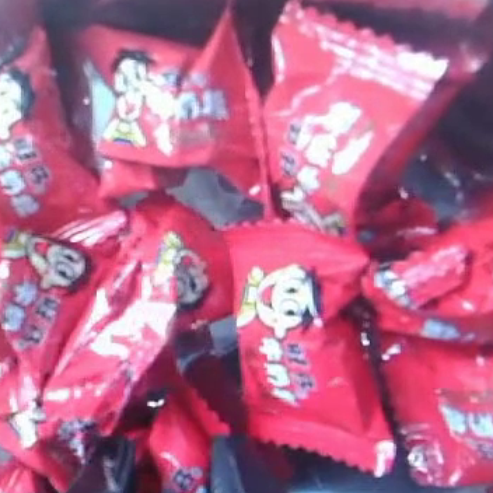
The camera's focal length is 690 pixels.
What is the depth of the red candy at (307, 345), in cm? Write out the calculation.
Actual size ≈ 4.0 cm
Edge pixels: (290, 226), (323, 454)
Size in pixels = √((323 − 290)² + (454 − 226)²) = 230 px
Distance from the camera = focal length × actual size ÷ size in pixels = 690 × 4.0 ÷ 230 = 12.0 cm
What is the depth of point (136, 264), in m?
0.116
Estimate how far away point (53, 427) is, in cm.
12.0
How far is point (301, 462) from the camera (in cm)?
13.2
